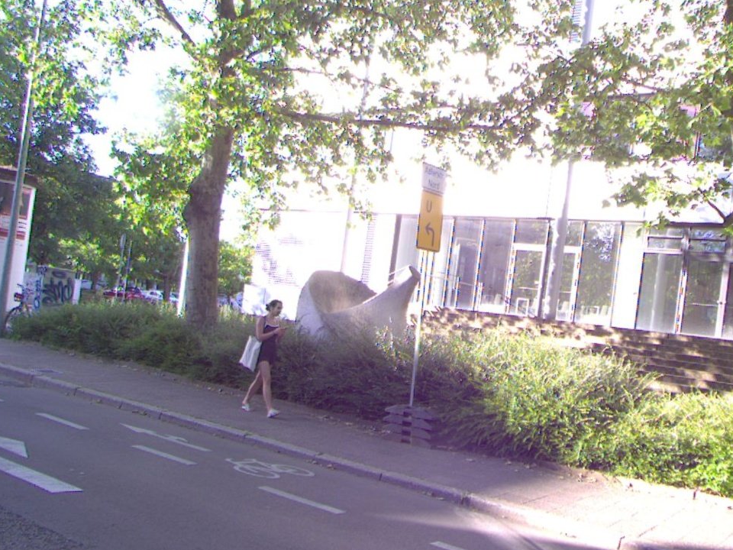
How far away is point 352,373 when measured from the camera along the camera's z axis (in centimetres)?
1099

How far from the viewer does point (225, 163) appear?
47.7 feet

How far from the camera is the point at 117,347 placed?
15024mm

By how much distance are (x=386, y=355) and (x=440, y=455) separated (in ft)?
6.41

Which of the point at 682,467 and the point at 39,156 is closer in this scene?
the point at 682,467

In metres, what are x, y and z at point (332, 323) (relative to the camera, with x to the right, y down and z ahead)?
(-0.51, 0.77, 12.29)

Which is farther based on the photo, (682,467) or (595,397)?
(595,397)

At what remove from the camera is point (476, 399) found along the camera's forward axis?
379 inches

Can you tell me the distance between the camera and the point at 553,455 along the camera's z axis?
877 centimetres

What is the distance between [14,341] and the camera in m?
17.1

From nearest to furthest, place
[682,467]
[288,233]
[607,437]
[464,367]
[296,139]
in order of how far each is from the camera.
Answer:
[682,467] → [607,437] → [464,367] → [296,139] → [288,233]

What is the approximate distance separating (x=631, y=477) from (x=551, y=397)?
1397 mm

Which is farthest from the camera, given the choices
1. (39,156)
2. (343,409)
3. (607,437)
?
(39,156)

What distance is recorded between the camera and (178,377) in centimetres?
1362

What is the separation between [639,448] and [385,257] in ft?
66.3

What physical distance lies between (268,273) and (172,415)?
21737mm

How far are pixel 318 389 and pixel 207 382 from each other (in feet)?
8.95

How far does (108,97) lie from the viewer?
49.2 ft

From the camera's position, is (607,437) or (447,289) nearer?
(607,437)

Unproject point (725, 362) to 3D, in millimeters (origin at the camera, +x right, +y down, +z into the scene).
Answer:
(7482, 1729, 14752)

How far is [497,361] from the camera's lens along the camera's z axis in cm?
1001

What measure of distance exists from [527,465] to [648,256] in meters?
14.8

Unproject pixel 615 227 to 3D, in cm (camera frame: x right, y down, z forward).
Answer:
(923, -173, 2718)
